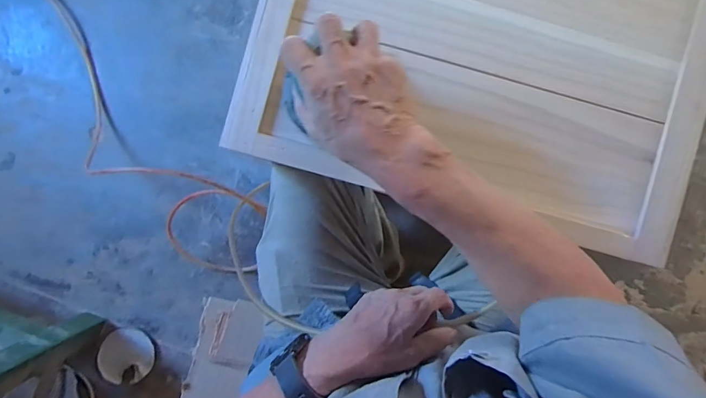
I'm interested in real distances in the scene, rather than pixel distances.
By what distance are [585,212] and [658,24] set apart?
8.70 inches

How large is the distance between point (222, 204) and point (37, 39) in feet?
1.860

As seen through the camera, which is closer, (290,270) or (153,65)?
(290,270)

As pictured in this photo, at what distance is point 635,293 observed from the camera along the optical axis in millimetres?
905

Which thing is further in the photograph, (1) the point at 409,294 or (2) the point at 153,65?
(2) the point at 153,65

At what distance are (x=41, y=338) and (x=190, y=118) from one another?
52.0 centimetres

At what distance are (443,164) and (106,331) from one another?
968 millimetres

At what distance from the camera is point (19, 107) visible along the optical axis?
37.80 inches

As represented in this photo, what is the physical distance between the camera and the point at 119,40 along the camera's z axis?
93.8 centimetres

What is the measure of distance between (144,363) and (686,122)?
1080 millimetres

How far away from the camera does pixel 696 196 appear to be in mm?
883

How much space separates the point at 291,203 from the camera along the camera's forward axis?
53.6cm

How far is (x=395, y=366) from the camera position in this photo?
14.54 inches

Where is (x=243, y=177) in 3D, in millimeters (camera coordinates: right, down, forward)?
(-248, -49, 916)

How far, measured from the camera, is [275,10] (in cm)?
41.4

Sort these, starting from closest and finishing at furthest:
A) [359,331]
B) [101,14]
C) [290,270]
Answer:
[359,331], [290,270], [101,14]

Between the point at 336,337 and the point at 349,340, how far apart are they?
0.013 metres

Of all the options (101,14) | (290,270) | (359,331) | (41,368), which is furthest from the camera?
(101,14)

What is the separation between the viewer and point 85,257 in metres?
0.937

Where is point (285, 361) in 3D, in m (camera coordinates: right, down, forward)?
(-0.060, 0.146, 0.368)

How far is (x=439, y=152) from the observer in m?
0.300

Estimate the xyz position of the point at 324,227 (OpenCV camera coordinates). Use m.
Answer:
(-0.037, 0.037, 0.534)

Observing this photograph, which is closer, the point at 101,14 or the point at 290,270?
the point at 290,270
